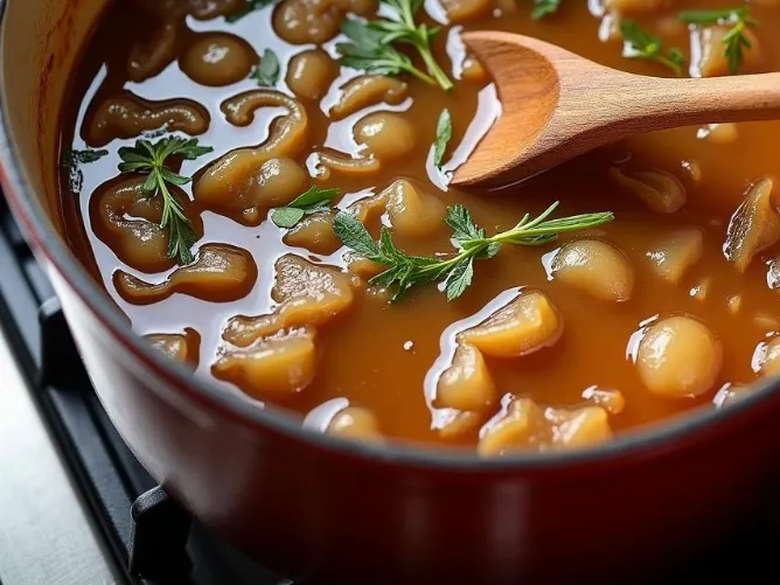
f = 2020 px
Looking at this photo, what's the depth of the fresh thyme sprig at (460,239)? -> The depth is 545 mm.
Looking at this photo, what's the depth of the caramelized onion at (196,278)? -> The depth is 539 mm.
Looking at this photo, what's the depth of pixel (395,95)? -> The depth is 584 mm.
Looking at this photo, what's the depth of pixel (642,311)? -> The depth is 548 mm.
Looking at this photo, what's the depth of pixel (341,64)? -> The depth is 594 mm.
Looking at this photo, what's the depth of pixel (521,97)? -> The depth is 571 mm.
